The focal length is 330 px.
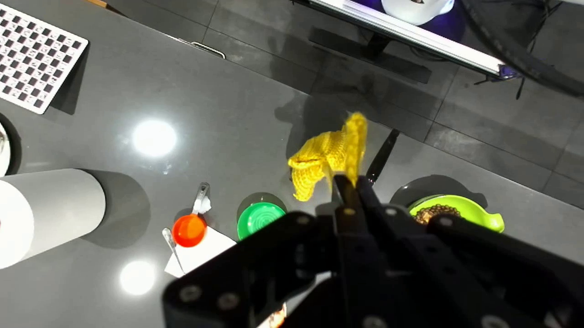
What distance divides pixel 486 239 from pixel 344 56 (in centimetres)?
166.9

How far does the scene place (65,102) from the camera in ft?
2.63

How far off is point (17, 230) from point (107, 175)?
0.24m

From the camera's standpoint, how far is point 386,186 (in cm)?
75.6

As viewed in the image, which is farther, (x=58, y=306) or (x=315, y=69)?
(x=315, y=69)

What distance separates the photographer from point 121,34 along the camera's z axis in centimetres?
78.0

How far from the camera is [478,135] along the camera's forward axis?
165.5 cm

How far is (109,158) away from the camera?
2.638 feet

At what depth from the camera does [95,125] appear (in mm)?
801

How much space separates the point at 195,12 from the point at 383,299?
1.90m

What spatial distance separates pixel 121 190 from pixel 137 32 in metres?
0.38

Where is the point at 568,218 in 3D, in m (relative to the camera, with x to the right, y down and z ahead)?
(0.604, 0.120, 0.735)

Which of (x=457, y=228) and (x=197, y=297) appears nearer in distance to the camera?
(x=197, y=297)

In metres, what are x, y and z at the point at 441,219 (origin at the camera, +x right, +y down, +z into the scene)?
(0.054, 0.020, 0.121)

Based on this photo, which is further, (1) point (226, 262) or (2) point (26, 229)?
(2) point (26, 229)

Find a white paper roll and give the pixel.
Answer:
[59,214]

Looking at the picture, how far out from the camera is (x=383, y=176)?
75.5cm

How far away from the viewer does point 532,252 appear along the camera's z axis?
0.10 metres
